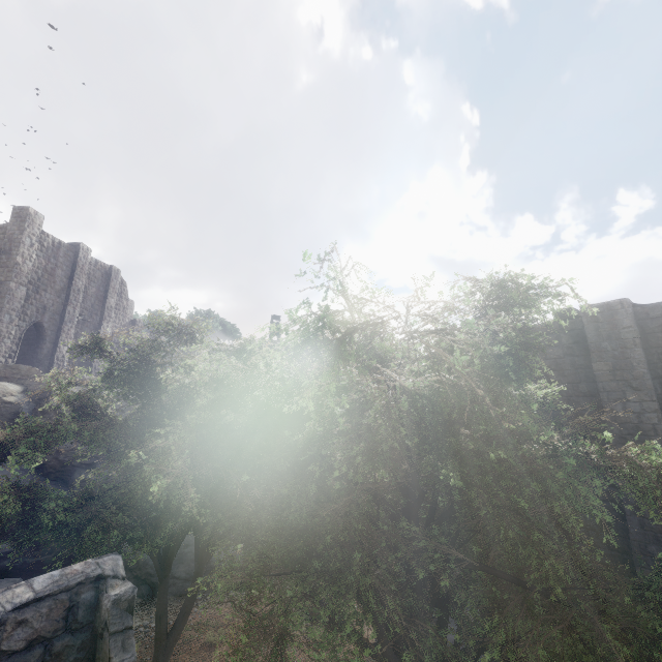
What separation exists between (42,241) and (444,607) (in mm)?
34344

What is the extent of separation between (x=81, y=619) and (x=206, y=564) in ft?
33.6

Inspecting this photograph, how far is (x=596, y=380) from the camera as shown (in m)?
11.1

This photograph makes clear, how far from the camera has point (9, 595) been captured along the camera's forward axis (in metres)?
2.70

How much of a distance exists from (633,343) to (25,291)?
35.3 metres

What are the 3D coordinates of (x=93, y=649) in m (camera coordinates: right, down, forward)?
(-2.11, 2.82, 2.94)

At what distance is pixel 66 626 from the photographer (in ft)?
9.32

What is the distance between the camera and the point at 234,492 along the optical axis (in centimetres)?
918

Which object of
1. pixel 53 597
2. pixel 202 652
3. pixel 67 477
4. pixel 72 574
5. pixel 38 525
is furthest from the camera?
pixel 67 477

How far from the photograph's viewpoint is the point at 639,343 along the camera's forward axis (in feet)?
34.2

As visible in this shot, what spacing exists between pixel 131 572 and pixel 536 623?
17424 millimetres

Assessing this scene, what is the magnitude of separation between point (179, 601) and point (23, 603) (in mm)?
16062

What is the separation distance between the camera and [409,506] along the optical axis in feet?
23.6

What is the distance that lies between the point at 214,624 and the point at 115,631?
14185mm

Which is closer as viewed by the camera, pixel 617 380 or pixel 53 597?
pixel 53 597

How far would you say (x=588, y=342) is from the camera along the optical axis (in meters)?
11.5

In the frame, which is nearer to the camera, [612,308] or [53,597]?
[53,597]

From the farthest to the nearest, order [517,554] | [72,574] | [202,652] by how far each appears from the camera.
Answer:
[202,652]
[517,554]
[72,574]

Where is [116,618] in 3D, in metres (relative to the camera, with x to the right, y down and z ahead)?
(-1.90, 2.54, 2.92)

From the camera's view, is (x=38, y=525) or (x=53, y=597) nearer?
(x=53, y=597)

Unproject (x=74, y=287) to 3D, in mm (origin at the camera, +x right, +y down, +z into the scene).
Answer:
(-22369, -3841, 28922)

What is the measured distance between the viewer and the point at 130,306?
43.9 m

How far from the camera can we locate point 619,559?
10219 millimetres
